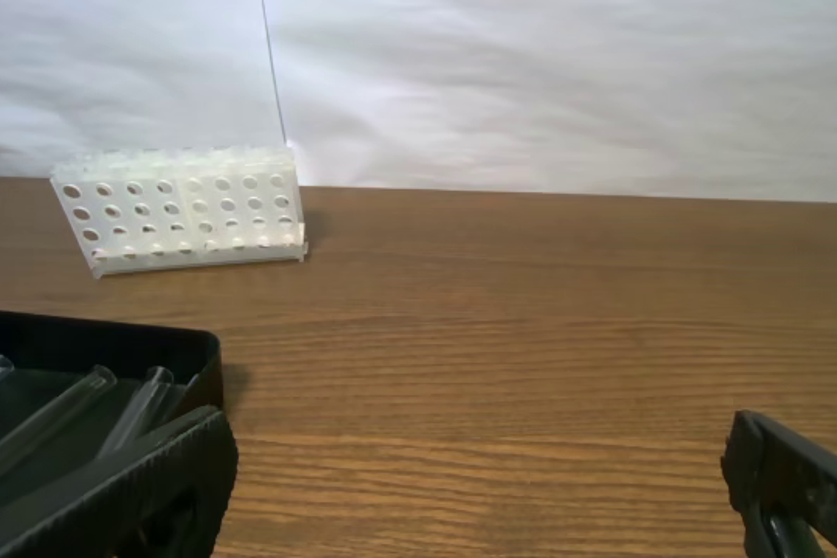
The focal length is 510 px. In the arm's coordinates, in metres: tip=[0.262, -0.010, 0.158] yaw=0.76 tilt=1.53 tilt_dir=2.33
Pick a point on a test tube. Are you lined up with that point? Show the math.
Test tube: pixel (44, 423)
Where the gripper would land if it went straight down: below the image
Error right in the image ≈ -0.257 m
Error up in the image ≈ 0.143 m
Image right, in the arm's axes = (cos(yaw), sin(yaw)) = (cos(0.76), sin(0.76)) = (0.725, 0.689)
Image up, in the arm's axes = (-sin(yaw), cos(yaw)) = (-0.689, 0.725)
Move = error right × image right + error up × image up = -0.257 × (0.725, 0.689) + 0.143 × (-0.689, 0.725) = (-0.285, -0.073) m
Target = tip + move = (0.262, -0.010) + (-0.285, -0.073) = (-0.023, -0.083) m
Distance to move = √((-0.285)² + (-0.073)²) = 0.294 m
Lined up (within 0.02 m)? 0.294 ≥ 0.02, so no
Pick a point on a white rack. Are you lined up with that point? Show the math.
White rack: pixel (186, 208)
Where the gripper would land if it went straight down: below the image
Error right in the image ≈ -0.253 m
Error up in the image ≈ 0.333 m
Image right, in the arm's axes = (cos(yaw), sin(yaw)) = (cos(0.76), sin(0.76)) = (0.725, 0.689)
Image up, in the arm's axes = (-sin(yaw), cos(yaw)) = (-0.689, 0.725)
Move = error right × image right + error up × image up = -0.253 × (0.725, 0.689) + 0.333 × (-0.689, 0.725) = (-0.413, 0.067) m
Target = tip + move = (0.262, -0.010) + (-0.413, 0.067) = (-0.151, 0.057) m
Distance to move = √((-0.413)² + 0.067²) = 0.418 m
Lined up (within 0.02 m)? 0.418 ≥ 0.02, so no
